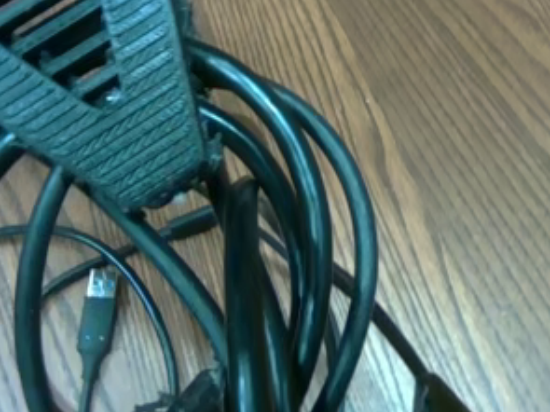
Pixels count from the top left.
The 3D distance between pixel 166,224 and pixel 476,53 comes to 0.204 m.
Looking through the camera, pixel 299,88 is about 0.341 m away.
Pixel 537,394 sits 0.276 m from the camera.
The z-distance from the camera to pixel 487,284 is 0.296 m.
Pixel 513,6 is at a depth of 0.361 m.
Between pixel 166,224 and pixel 310,247, the one that comes first in depth is pixel 310,247.
Along the camera's viewing axis, pixel 476,53 is 0.349 m out.
